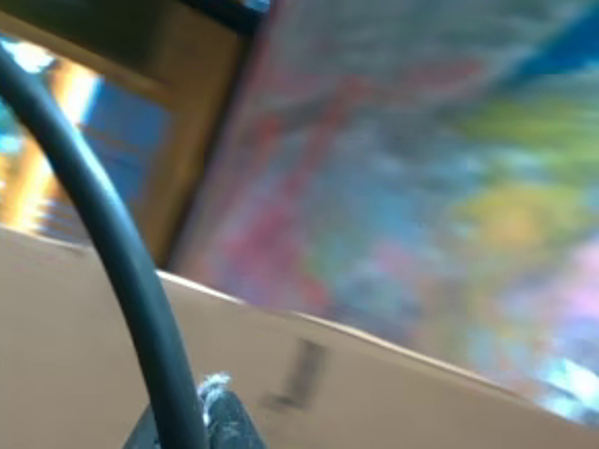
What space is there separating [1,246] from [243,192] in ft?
5.748

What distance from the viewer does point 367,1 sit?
2.032 m

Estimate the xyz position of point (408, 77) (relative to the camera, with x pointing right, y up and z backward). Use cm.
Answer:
(27.6, 38.3, -176.9)

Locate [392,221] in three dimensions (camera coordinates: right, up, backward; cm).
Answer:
(21.3, 1.0, -164.2)

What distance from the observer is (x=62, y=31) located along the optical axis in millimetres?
2318

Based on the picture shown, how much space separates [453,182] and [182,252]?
3.955 ft

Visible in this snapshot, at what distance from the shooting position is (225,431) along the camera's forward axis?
0.078 metres

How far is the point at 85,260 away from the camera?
1.753ft

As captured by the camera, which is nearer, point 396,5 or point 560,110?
point 560,110

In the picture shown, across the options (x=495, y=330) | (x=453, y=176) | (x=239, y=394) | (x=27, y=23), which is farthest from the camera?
(x=27, y=23)

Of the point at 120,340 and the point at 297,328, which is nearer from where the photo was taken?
the point at 120,340

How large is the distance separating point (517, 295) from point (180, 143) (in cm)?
159.8

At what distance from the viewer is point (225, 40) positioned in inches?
103.67

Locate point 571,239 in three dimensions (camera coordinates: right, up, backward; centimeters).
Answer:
(47.4, -2.5, -126.5)

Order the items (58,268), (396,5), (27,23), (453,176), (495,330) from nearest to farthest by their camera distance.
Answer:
1. (58,268)
2. (495,330)
3. (453,176)
4. (396,5)
5. (27,23)

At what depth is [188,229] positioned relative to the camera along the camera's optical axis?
247.4 centimetres

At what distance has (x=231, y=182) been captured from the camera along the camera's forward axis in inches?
91.98

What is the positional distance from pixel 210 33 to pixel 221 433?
2663 mm

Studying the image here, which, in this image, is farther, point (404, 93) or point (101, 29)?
point (101, 29)

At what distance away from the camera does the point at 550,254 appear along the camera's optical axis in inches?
50.56

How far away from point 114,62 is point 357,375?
2023 mm

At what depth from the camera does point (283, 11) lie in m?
2.439

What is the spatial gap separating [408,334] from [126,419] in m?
0.994
